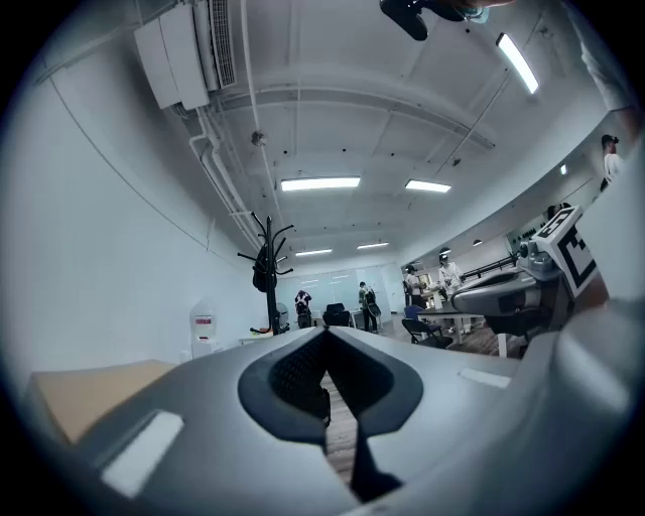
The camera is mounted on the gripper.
1. Point <352, 191> is how far from the camera?
The distance from the camera to point <352, 191> is 3.57 m.
2. Point <215, 168> vs point <308, 280>: is the first one nearer the camera?
yes
3. Distance between point <352, 191> and point <382, 159> please
The estimated distance from point <382, 159> to point <352, 191> is 1.09 m.
4. Is point <391, 279> nearer to the point the photo was taken from than point <300, 296>?
no
